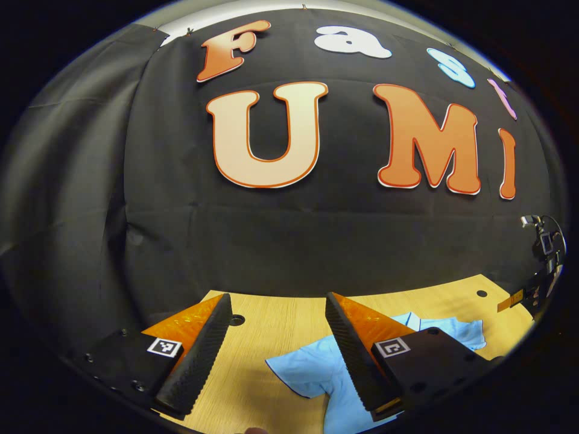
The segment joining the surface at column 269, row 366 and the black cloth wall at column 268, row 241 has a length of 37.6 centimeters.
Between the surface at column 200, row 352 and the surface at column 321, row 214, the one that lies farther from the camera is the surface at column 321, row 214.
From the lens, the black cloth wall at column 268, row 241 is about 53.7 centimeters away.
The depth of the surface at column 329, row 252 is 52.3 centimeters.
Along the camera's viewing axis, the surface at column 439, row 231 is 41.7 centimeters out.
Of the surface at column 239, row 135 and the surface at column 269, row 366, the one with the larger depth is the surface at column 239, row 135.
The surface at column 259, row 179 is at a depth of 48.8 centimeters.
